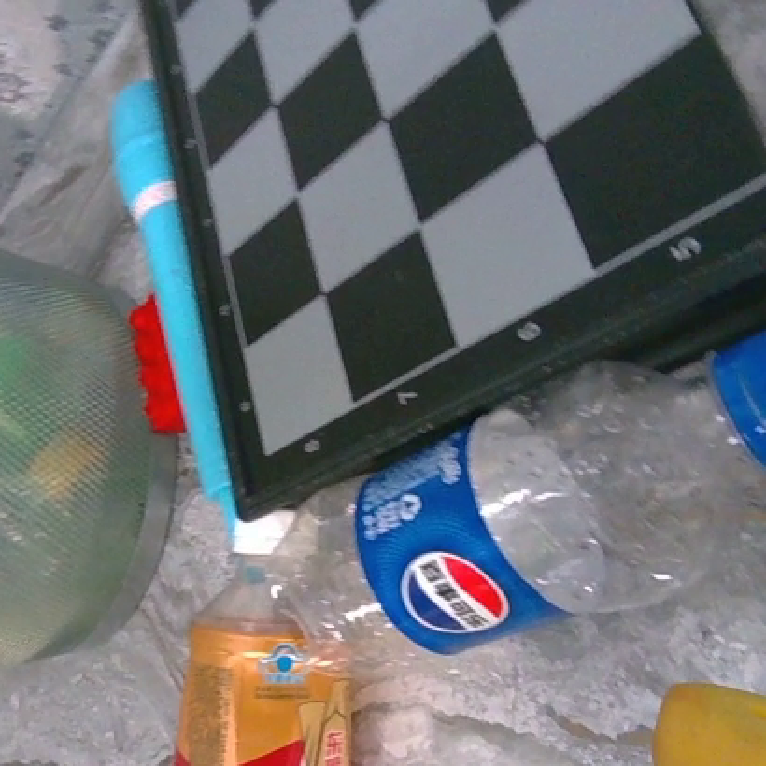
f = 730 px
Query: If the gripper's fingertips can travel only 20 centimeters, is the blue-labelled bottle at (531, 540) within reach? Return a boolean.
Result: true
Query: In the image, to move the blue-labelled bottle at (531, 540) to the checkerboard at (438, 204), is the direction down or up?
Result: up
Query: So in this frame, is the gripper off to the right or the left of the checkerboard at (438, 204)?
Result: left
